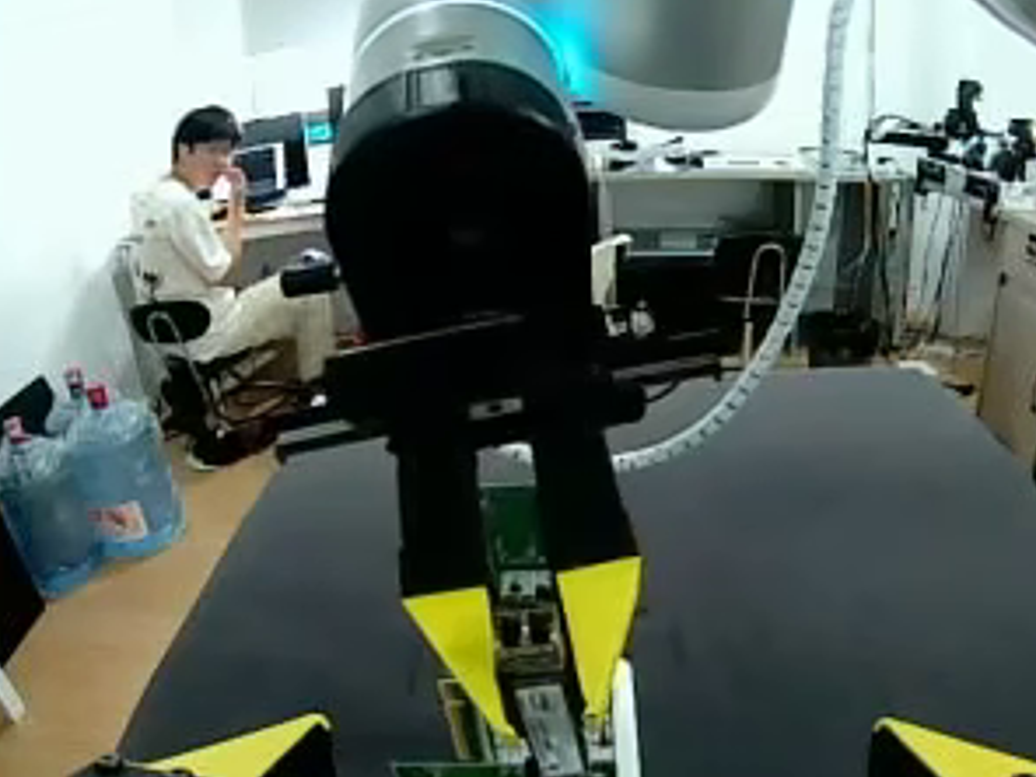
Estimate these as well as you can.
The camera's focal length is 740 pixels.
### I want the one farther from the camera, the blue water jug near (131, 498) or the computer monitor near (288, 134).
The computer monitor.

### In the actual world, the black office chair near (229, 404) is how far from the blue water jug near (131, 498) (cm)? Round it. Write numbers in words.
Seventy-two centimetres.

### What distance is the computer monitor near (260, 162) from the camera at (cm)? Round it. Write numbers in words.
Two hundred sixty-eight centimetres.

